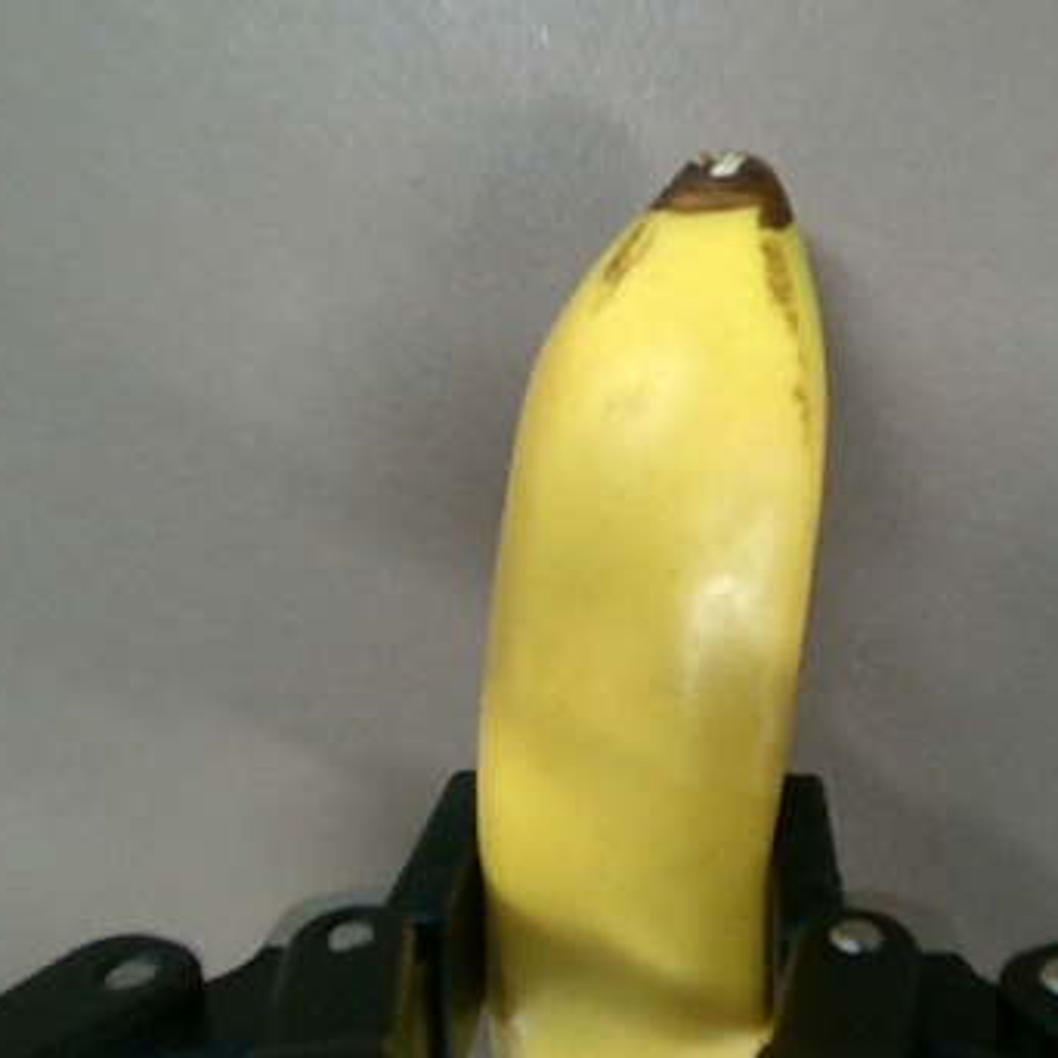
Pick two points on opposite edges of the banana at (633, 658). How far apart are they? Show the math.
True span ~ 3.7 cm
Edges: (490, 644), (798, 675)
Span in the image = sqrt((798 - 490)**2 + (675 - 644)**2) = 310 px
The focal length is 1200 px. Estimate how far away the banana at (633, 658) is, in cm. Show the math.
Distance from the camera = focal length * true span / span in the image = 1200 * 3.7 / 310 = 14.3 cm
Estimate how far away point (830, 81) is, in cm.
16.6
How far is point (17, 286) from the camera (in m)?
0.17
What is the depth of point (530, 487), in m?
0.14
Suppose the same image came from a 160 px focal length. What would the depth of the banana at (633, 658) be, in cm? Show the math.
Distance from the camera = focal length * true span / span in the image = 160 * 3.7 / 310 = 1.9 cm
